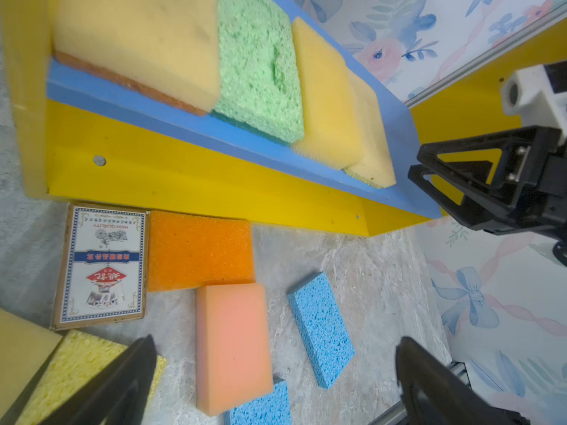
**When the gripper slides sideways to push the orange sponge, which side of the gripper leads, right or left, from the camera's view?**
Left

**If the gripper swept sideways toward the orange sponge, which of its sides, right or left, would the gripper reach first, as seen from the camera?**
Right

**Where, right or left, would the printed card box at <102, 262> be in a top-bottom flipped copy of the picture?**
Left

